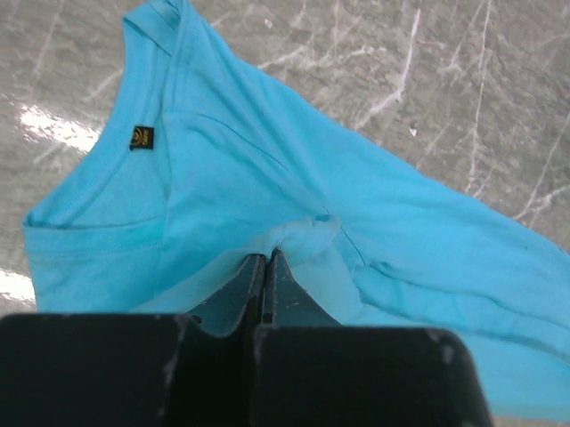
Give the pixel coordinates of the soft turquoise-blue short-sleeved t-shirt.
(401, 231)

